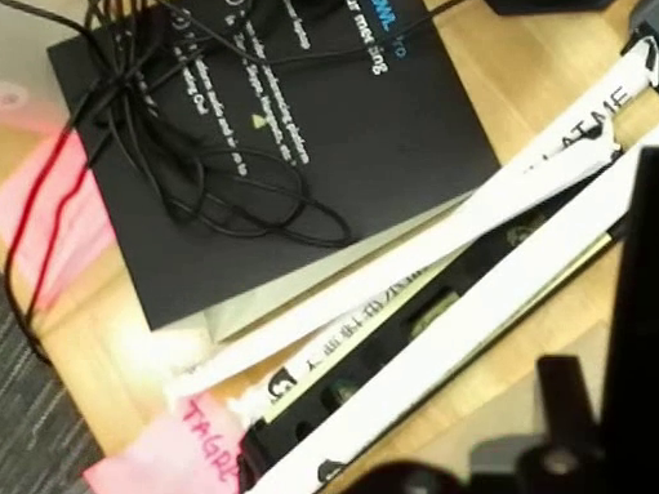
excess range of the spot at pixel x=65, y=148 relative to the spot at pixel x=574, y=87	13 cm.
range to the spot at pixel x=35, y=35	47 cm.
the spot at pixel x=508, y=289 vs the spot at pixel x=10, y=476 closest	The spot at pixel x=508, y=289.
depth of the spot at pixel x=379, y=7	44 cm.
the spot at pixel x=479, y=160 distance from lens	42 cm.
